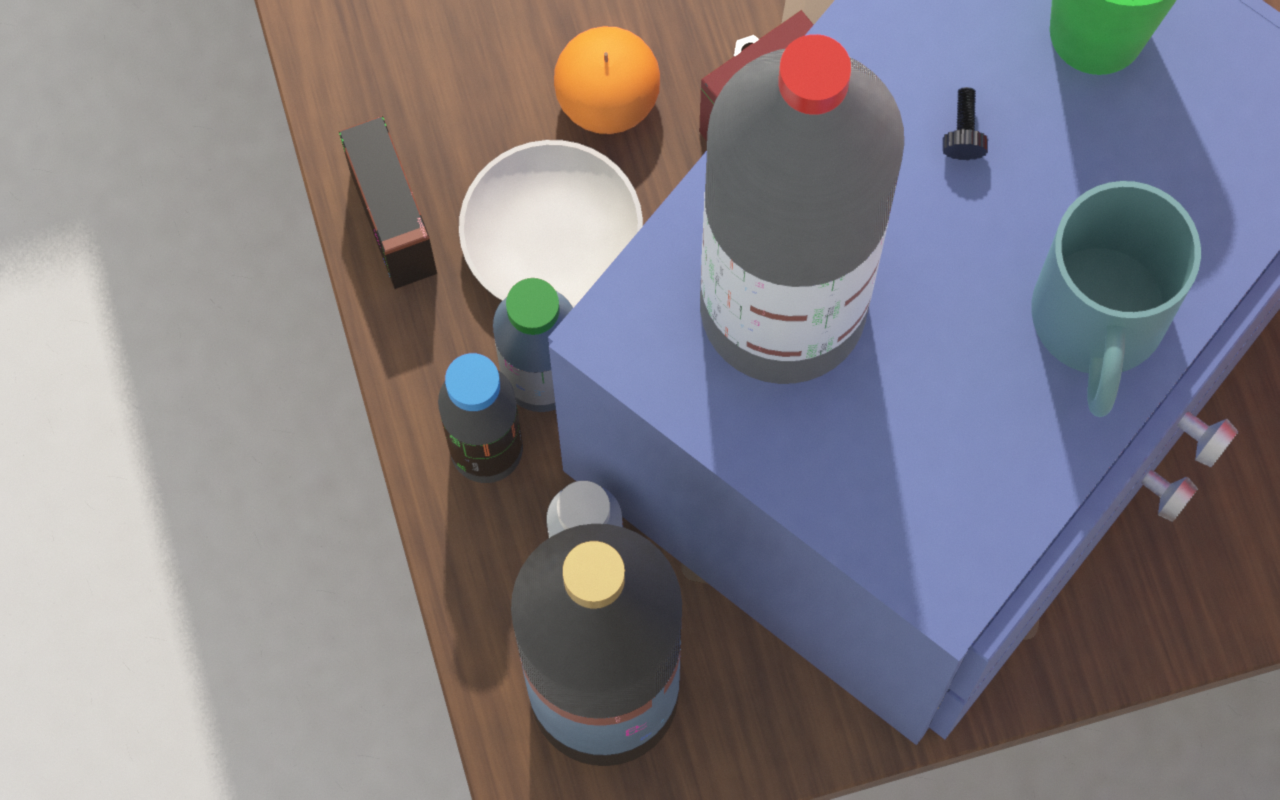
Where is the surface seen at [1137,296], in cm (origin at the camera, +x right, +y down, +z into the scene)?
(26.0, -5.4, 149.1)

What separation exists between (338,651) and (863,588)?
1097 millimetres

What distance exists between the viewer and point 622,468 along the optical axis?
160.7 centimetres

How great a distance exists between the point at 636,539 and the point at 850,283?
0.197m

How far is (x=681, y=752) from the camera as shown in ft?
5.498

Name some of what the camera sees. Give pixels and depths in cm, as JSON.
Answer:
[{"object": "bolt", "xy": [965, 132], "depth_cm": 149.8}]

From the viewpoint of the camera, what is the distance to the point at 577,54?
1.743 m

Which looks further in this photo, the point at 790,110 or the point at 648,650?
the point at 648,650

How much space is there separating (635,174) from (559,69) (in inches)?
3.26

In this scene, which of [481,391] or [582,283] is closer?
[481,391]

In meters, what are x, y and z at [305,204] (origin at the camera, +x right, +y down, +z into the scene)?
(-0.305, -0.178, 2.595)

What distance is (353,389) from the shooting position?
8.346 ft

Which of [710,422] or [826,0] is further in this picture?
[826,0]

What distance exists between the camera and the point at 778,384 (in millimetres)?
1483

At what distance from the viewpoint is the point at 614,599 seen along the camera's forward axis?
139.8 cm

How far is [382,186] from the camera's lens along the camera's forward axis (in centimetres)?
170.5

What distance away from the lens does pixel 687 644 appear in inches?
66.71

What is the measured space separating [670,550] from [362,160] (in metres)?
0.298
